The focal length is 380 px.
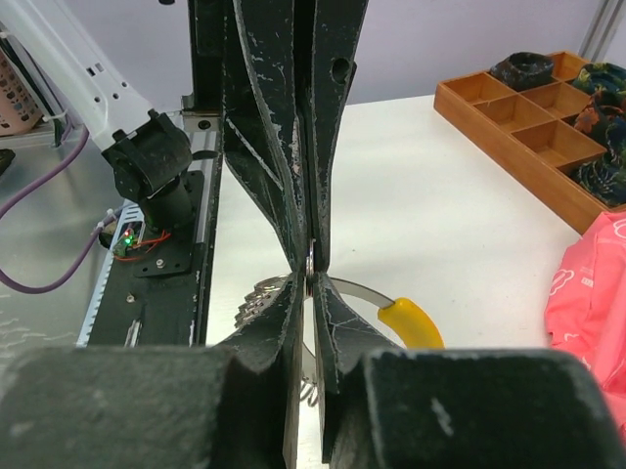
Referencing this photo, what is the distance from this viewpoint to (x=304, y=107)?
14.3 centimetres

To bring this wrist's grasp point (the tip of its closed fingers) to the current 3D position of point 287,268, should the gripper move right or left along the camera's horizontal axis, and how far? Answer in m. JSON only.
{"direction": "left", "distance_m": 0.029}

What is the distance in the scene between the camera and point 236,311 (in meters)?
0.422

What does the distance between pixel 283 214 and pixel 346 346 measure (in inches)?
3.54

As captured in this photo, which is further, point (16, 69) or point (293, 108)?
point (16, 69)

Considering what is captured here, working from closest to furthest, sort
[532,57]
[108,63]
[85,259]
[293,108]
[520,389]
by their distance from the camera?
[520,389] < [293,108] < [108,63] < [85,259] < [532,57]

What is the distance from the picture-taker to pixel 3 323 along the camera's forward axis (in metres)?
0.432

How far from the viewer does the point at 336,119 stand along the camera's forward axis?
0.475 ft

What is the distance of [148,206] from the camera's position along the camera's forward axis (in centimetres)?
46.4

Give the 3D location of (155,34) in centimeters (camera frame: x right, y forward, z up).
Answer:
(-26.3, 63.1, 33.6)

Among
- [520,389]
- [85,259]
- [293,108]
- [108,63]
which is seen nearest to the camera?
[520,389]

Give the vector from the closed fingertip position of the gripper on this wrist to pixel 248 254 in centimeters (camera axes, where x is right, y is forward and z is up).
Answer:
(-7.8, 32.8, -0.7)

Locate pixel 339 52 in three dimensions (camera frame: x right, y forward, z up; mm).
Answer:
(10, 138, 67)

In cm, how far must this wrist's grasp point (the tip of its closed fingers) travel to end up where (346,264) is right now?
30.7

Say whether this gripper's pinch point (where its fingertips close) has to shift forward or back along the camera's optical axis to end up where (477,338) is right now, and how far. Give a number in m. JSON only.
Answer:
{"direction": "forward", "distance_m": 0.228}

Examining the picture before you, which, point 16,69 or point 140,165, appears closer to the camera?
point 140,165

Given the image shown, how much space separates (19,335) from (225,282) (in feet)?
0.763

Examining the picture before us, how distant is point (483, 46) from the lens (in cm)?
69.5

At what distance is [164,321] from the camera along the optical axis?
41.7 cm

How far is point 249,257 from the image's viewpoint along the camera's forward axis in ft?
1.553

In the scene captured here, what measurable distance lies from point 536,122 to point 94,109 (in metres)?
0.589

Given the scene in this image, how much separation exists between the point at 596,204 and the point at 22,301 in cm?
67.4

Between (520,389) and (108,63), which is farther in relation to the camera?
(108,63)

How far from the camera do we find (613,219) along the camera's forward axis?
40.2 centimetres

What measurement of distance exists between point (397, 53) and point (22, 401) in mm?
759

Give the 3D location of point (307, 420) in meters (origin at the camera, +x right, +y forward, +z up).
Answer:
(-0.005, 0.339, -0.165)

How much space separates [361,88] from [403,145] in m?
0.190
